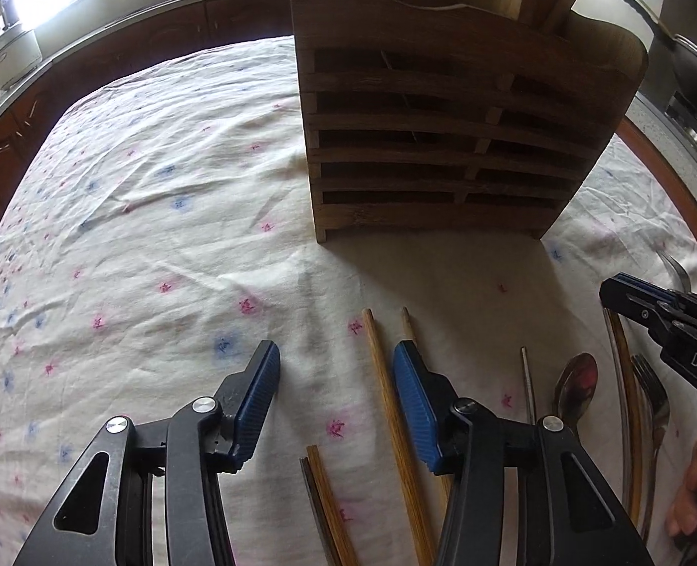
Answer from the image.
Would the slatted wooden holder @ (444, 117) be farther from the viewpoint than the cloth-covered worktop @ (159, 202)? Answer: no
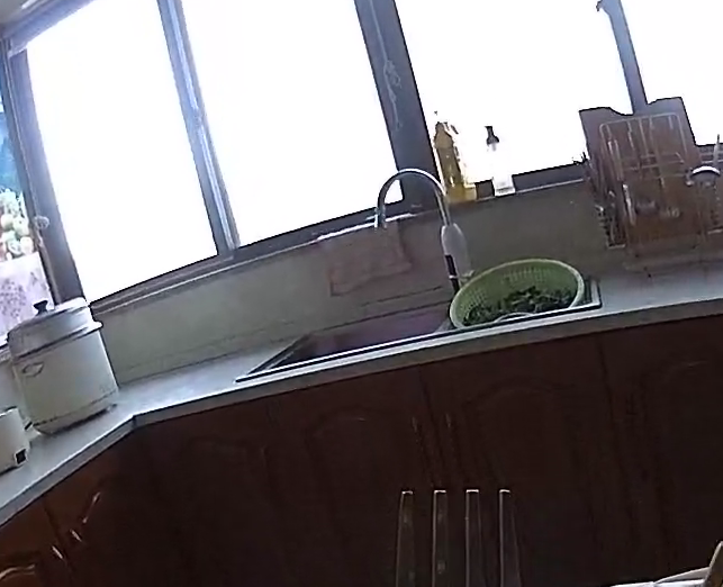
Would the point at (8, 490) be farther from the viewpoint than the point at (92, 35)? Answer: no
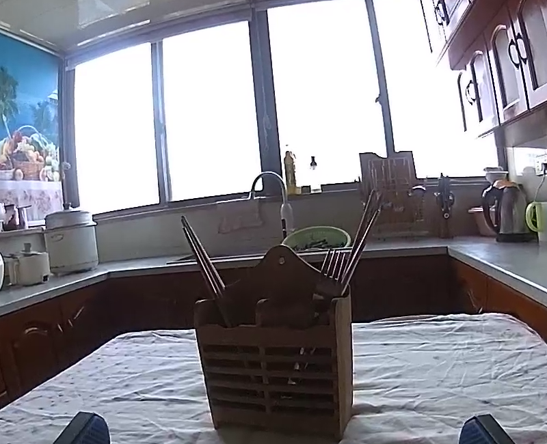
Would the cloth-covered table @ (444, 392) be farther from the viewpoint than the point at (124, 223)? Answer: no
